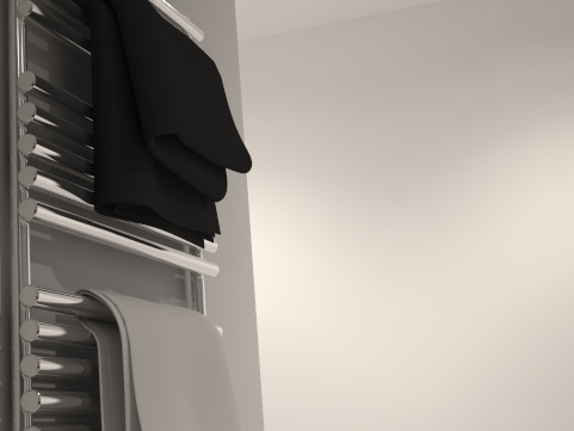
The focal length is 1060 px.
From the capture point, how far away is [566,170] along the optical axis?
2933 millimetres

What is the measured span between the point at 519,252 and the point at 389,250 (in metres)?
0.38

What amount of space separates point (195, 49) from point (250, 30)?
192cm

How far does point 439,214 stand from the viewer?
3.03 meters

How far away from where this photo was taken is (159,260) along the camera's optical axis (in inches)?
53.9

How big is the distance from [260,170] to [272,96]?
0.78 ft

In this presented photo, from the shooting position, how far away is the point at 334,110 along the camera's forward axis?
3204mm

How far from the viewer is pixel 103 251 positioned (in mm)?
1307

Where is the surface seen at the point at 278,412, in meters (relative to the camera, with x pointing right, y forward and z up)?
(-0.02, 3.09, -0.57)

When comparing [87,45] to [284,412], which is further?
[284,412]

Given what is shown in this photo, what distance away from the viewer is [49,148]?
3.72 feet

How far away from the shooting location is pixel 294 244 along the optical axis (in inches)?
125

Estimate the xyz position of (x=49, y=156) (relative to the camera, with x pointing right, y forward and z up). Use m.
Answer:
(-0.25, 1.14, 0.06)

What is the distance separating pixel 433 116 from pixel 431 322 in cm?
61

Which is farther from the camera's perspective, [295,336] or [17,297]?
[295,336]

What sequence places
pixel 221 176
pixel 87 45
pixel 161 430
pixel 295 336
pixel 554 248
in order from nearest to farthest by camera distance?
pixel 161 430, pixel 87 45, pixel 221 176, pixel 554 248, pixel 295 336

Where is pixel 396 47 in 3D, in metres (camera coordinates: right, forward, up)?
(0.33, 3.17, 0.51)

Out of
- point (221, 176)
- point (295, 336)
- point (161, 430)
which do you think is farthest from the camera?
point (295, 336)

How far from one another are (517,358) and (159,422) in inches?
74.6

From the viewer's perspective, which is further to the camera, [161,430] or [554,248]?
[554,248]

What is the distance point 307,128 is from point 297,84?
0.15 meters

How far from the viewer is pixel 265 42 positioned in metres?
3.32

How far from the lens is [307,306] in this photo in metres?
3.12
